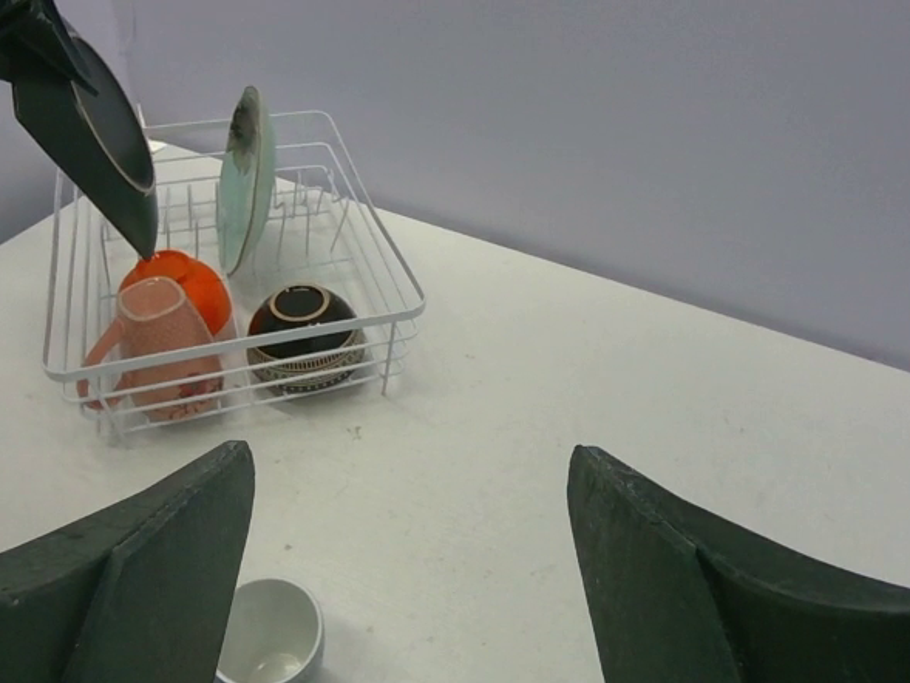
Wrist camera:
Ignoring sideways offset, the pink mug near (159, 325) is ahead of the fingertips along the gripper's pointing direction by 28 cm.
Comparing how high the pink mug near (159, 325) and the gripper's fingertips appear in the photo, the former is higher.
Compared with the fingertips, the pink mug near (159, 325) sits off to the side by 20 cm left.
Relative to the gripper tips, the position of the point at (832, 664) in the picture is lower.
